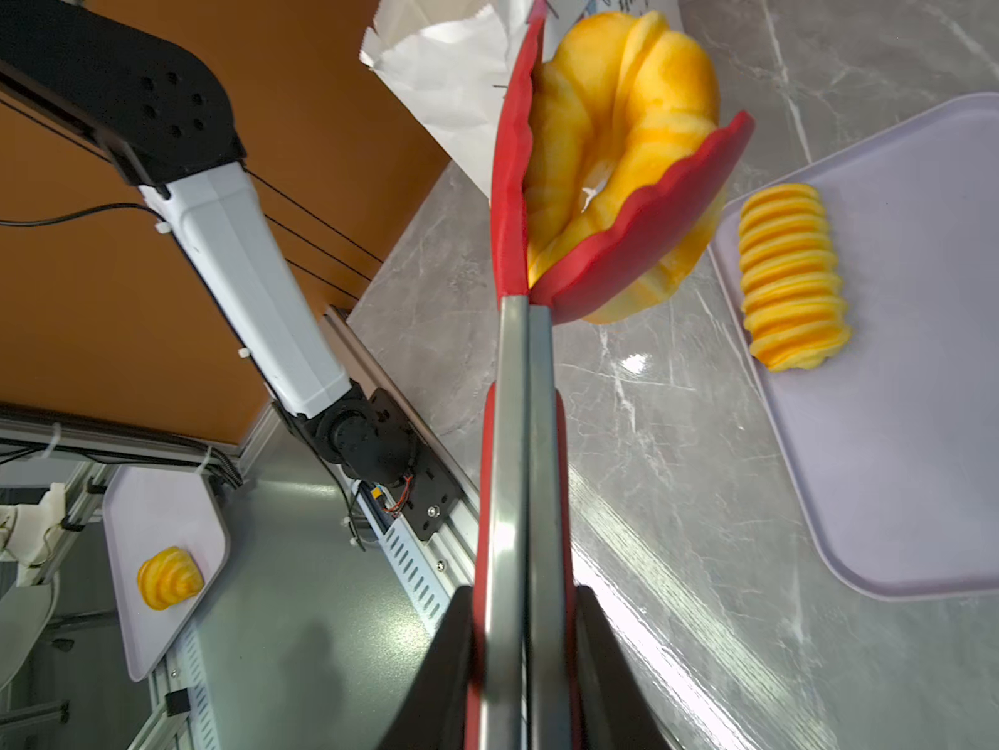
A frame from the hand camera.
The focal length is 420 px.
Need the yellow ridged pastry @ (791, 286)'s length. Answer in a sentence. A ruler laid along the yellow ridged pastry @ (791, 286) would read about 5.6 in.
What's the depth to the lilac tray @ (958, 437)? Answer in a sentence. Looking through the camera, the lilac tray @ (958, 437) is about 10.8 in away.
